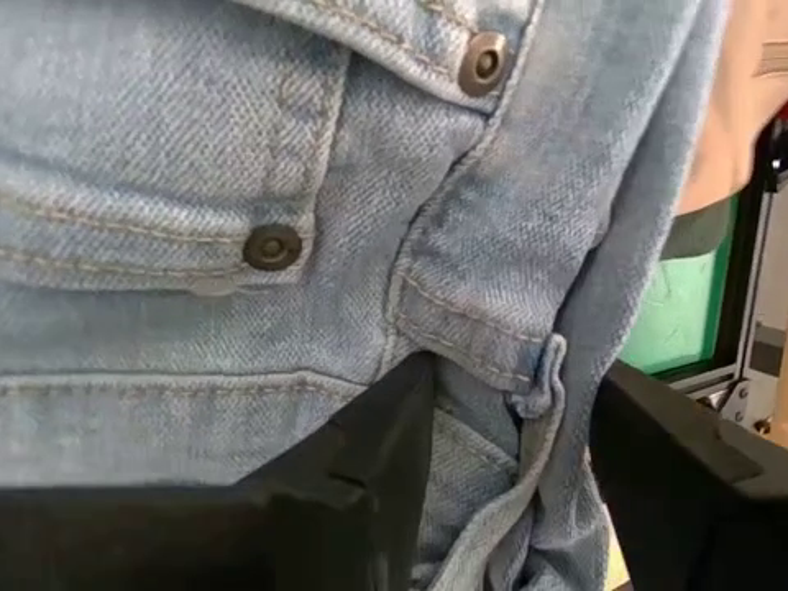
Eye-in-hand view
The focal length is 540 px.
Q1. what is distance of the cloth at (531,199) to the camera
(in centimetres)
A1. Approx. 10.1 cm

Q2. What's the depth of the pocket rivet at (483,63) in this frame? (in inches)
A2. Approx. 3.9 in

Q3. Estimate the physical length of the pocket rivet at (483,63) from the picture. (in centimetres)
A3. Approx. 1.2 cm

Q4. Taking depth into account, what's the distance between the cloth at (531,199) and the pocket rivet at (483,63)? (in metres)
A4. Approx. 0.027 m

